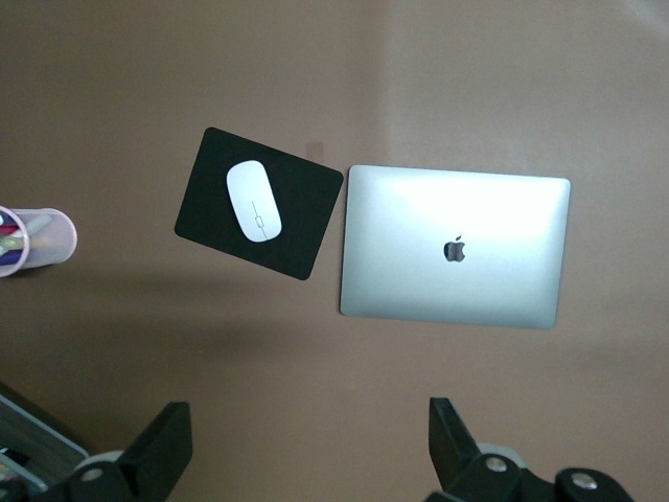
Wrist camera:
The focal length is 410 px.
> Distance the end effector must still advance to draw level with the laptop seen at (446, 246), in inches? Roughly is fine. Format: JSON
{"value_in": 16}
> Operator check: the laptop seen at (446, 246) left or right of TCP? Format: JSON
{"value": "right"}
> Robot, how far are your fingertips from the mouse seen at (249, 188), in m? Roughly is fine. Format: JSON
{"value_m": 0.43}
